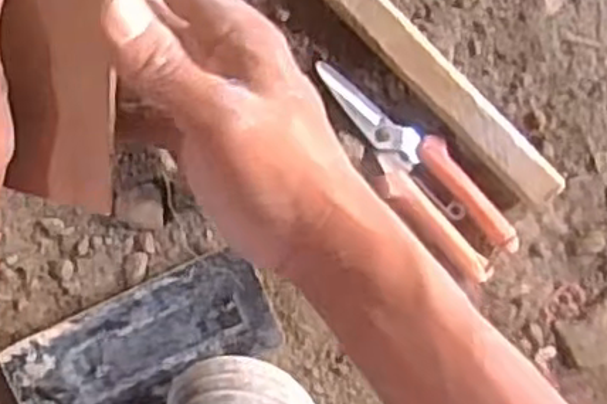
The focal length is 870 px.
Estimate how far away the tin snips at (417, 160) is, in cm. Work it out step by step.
Edge pixels: (316, 63), (491, 276)
True span ≈ 18.3 cm
Span in the image = sqrt((491 - 316)^2 + (276 - 63)^2) = 276 px
Depth = focal length * true span / span in the image = 870 * 18.3 / 276 = 57.7 cm
